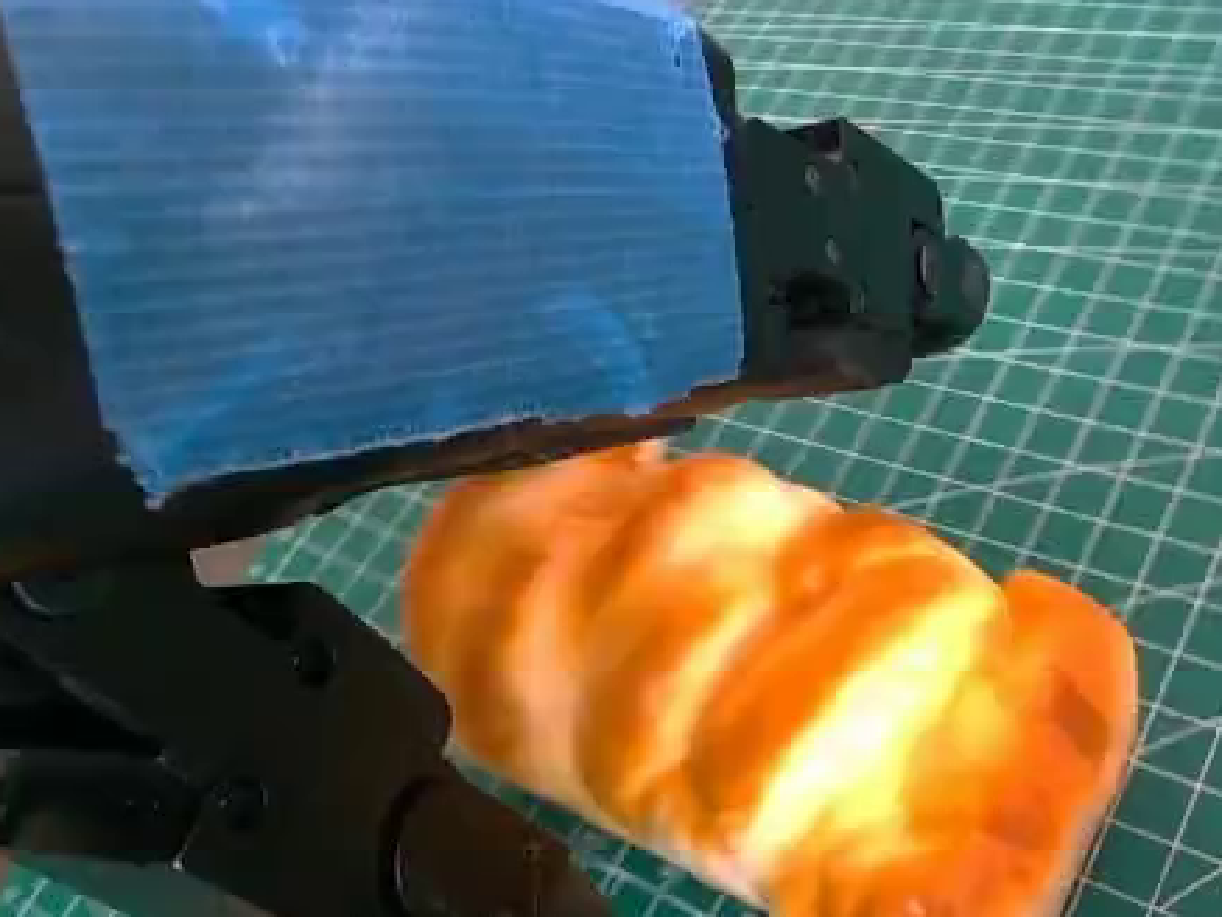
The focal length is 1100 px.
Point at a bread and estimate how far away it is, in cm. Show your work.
Location: (767, 680)
Opposite edges: (673, 860), (842, 507)
Size in the image = √((842 − 673)² + (860 − 507)²) = 391 px
True size ≈ 5.7 cm
Depth = focal length × true size / size in the image = 1100 × 5.7 / 391 = 16.0 cm
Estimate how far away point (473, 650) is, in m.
0.17
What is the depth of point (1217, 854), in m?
0.15
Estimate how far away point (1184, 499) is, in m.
0.18
